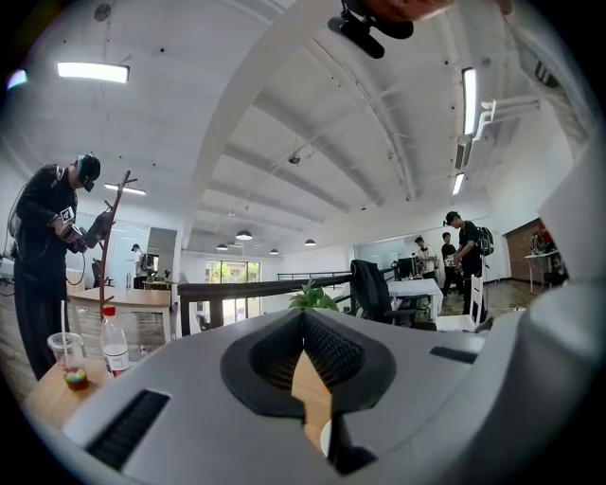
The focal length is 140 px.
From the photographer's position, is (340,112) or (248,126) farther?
(248,126)

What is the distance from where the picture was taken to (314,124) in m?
2.284

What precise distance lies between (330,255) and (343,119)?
194.11 inches

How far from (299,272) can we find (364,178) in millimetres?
4703

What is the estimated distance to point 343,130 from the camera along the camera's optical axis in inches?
93.52

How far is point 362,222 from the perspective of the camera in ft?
18.649

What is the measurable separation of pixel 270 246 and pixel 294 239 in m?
1.368

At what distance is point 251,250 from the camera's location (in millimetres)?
6787

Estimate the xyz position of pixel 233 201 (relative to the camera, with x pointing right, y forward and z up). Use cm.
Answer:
(-242.5, 464.5, 138.9)

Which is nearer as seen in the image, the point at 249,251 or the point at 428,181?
the point at 428,181

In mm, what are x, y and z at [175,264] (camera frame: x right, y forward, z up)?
(-4210, 3810, -794)

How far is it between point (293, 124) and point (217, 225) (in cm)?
546.3

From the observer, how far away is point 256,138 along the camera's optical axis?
102.61 inches

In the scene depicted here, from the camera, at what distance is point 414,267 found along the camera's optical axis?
10.031 feet

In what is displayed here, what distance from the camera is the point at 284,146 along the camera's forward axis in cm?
287.8

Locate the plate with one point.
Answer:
[324,437]

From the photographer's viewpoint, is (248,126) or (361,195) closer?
(248,126)

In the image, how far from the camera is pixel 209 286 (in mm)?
590
